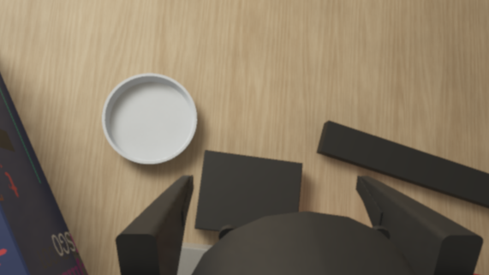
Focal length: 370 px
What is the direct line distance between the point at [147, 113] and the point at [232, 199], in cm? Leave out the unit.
7.6

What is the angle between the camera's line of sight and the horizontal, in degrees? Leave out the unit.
76

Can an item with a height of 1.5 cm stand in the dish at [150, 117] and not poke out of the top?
No.

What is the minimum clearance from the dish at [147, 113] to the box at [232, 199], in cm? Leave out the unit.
1.1

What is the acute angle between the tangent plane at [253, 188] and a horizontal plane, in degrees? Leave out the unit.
0

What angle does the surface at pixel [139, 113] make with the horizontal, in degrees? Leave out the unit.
0

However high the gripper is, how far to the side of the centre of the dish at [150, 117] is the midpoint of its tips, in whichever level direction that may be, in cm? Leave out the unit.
7.4

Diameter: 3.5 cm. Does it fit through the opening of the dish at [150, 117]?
Yes.

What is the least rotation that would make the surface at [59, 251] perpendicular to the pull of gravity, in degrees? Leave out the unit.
90

